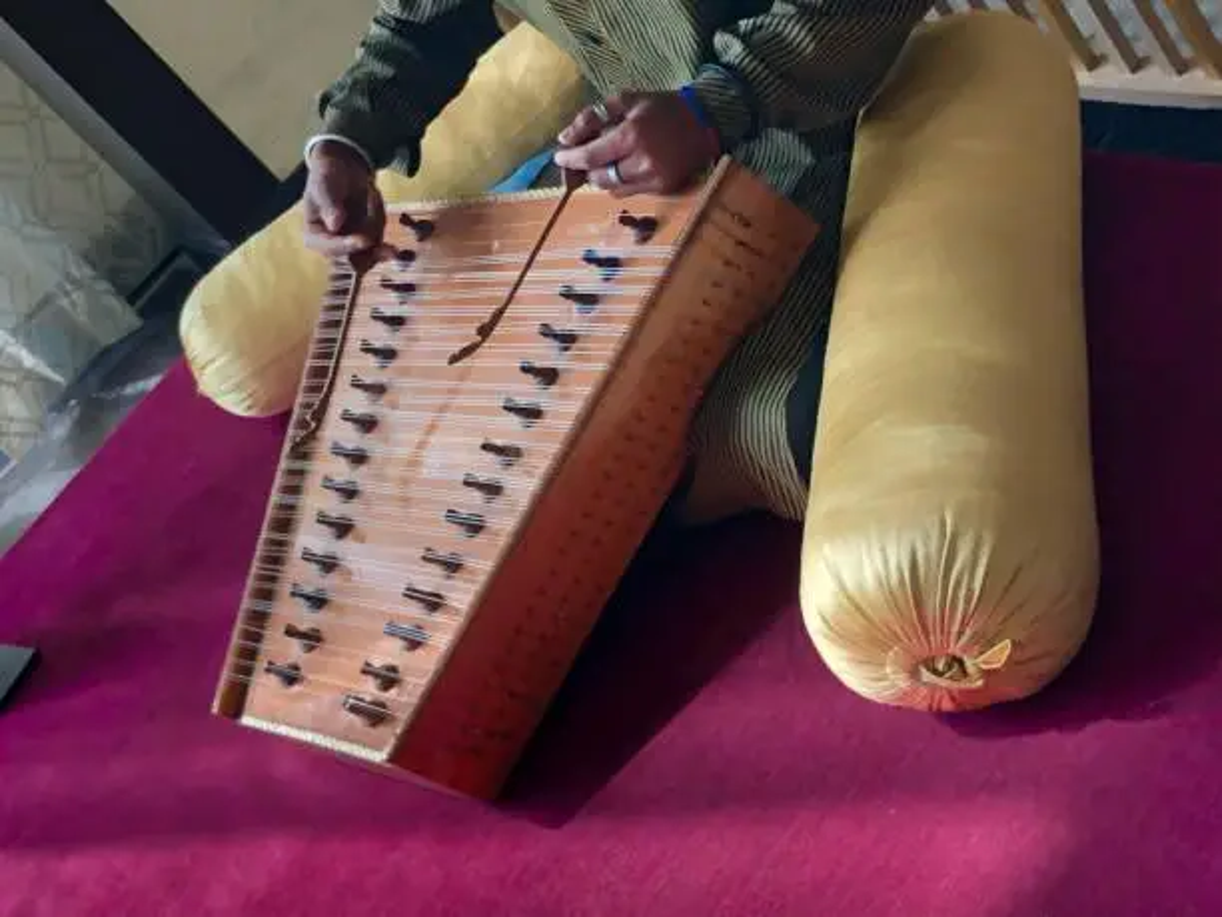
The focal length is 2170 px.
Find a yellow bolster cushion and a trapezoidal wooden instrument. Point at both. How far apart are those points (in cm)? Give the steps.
Yellow bolster cushion: at (957, 386), depth ≈ 173.3 cm
Trapezoidal wooden instrument: at (490, 460), depth ≈ 195.7 cm
Gap in the image plane ≈ 39.1 cm
Depth gap = 195.7 - 173.3 = 22.4 cm
Straight-line distance = √(gap in the image plane² + depth gap²) = √(39.1² + 22.4²) = 45.1 cm
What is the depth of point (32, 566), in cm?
281.4
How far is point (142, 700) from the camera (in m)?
2.48
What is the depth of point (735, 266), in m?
1.91
